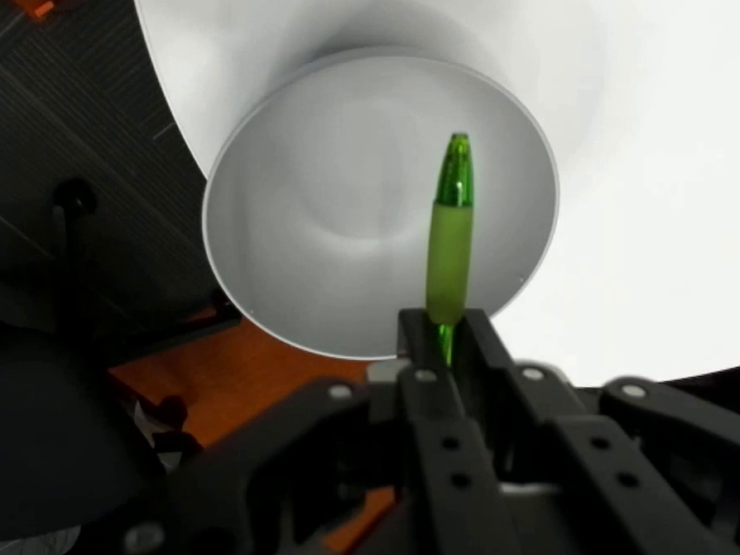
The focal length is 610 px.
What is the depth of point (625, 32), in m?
0.30
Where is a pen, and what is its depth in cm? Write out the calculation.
Pixel: (451, 257)
Edges: (428, 247), (471, 250)
Span in the image = √((471 − 428)² + (250 − 247)²) = 43 px
Real span ≈ 1.1 cm
Distance from the camera = focal length × real span / span in the image = 610 × 1.1 / 43 = 15.6 cm
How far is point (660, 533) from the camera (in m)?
0.07
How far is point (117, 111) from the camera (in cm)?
109.5
